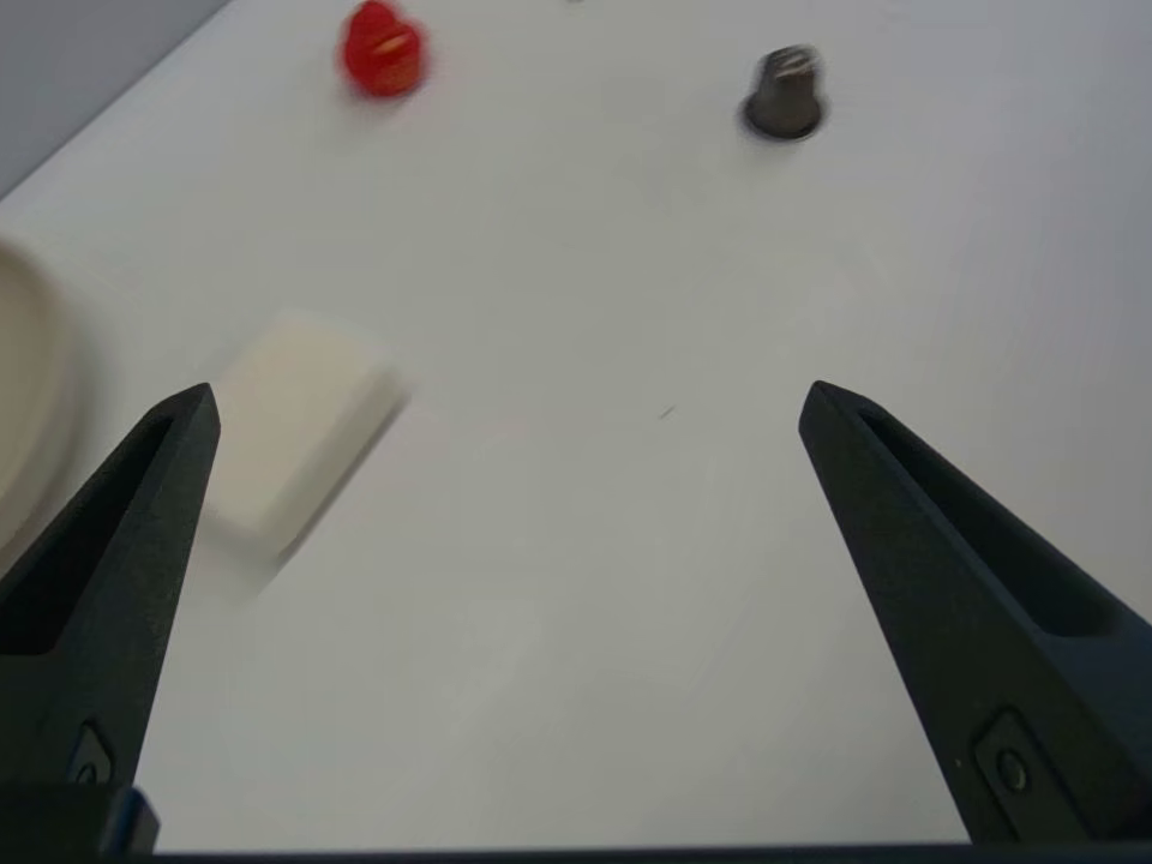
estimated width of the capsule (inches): 1.2
